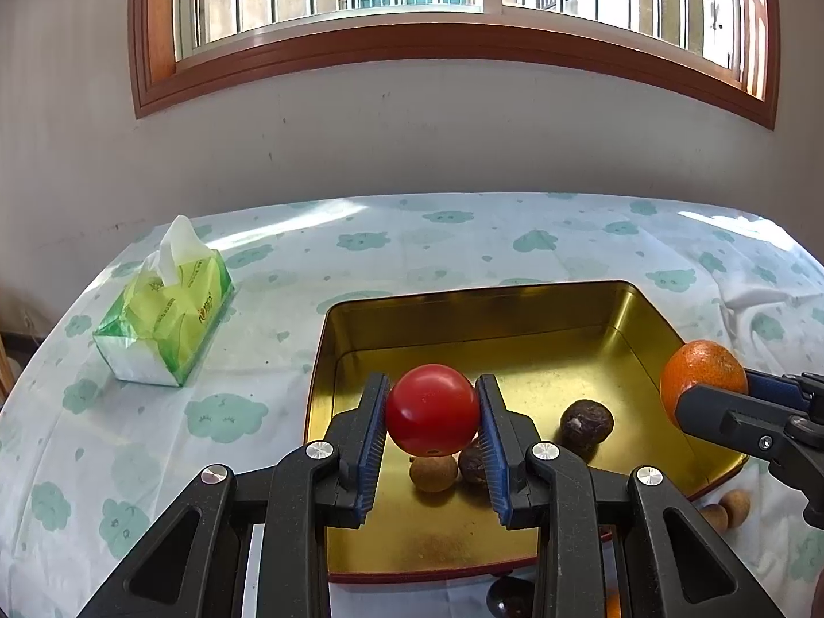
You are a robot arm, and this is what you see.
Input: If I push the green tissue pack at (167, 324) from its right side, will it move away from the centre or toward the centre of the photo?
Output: away from the centre
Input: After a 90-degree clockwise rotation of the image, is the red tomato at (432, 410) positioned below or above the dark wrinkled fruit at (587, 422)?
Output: above
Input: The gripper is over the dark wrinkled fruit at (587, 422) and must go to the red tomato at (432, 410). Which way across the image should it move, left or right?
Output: left
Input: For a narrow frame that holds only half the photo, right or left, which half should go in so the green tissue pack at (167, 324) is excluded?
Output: right
